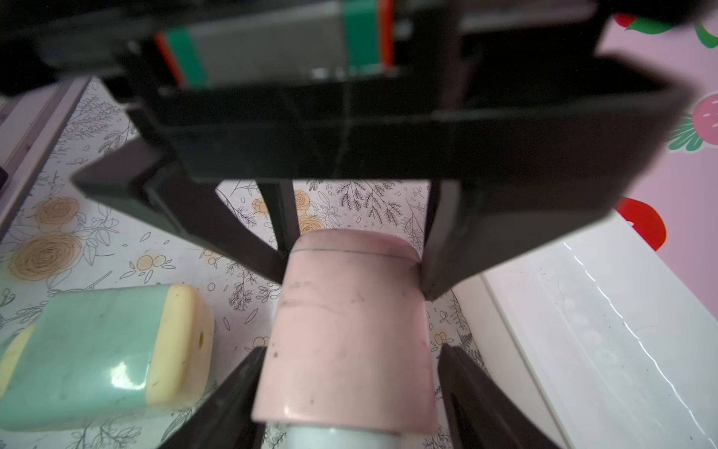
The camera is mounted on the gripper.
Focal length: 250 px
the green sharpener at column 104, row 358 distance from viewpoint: 112 millimetres.
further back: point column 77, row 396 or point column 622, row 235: Point column 622, row 235.
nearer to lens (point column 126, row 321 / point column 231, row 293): Point column 126, row 321.
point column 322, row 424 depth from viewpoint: 66 millimetres.
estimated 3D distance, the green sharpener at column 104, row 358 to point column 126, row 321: 15 millimetres.
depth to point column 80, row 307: 119 millimetres.
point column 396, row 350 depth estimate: 76 millimetres.
